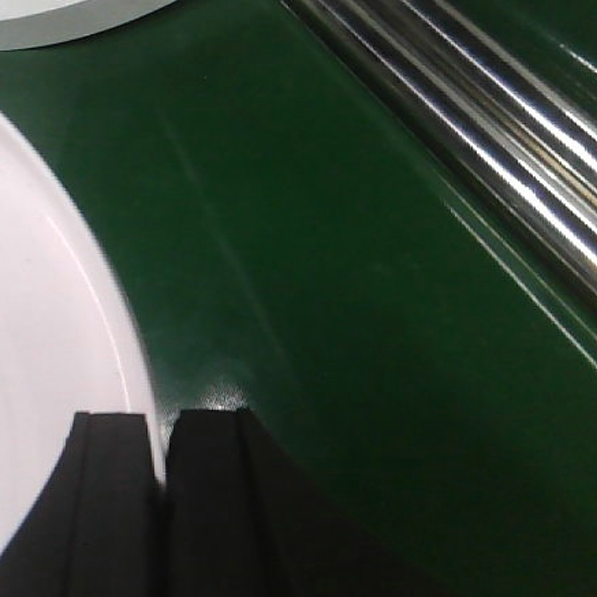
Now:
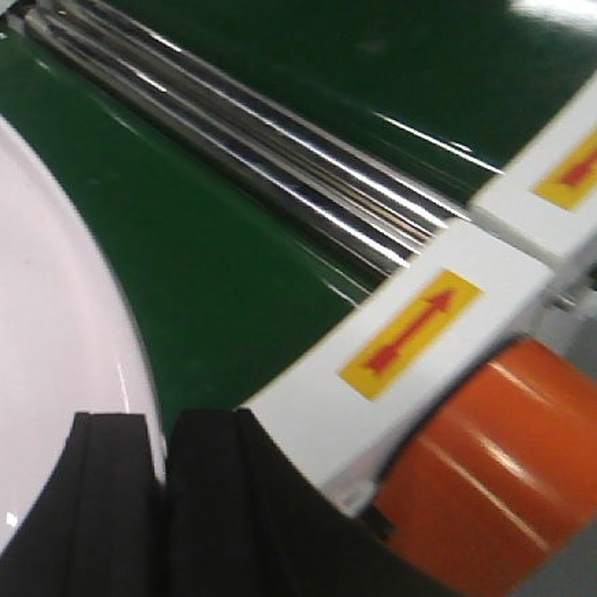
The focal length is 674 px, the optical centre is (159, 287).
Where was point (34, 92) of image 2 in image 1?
[299, 82]
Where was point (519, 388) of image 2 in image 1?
out of view
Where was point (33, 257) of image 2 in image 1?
moved
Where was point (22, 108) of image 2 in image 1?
[278, 105]
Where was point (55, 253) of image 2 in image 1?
moved
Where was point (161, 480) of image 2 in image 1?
on the gripper
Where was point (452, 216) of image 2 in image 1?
out of view
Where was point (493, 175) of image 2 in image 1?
out of view
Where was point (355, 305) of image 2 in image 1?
out of view
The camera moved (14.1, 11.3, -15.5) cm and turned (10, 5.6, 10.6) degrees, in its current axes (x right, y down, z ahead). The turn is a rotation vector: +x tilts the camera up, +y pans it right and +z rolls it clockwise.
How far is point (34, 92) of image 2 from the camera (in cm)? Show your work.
Same point in image 1: (299, 82)
Lens distortion: small
With the camera's turn undone = (299, 82) rotated by (-10, -5.6, -10.6) degrees = (200, 192)
Shift in x = 200 - 34 = 166 px
Pixels from centre = 200 - 159 = 41 px
Depth = (focal length * move right - pixels from centre * move ahead) / shift = (674 * 14.1 - 41 * (-15.5)) / 166 = (9503.4 - (-635.5)) / 166 = 10138.9 / 166 = 61.1 cm
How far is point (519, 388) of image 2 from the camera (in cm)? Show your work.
Same point in image 1: out of view, so can't triangulate
Depth ≈ 33.0 cm
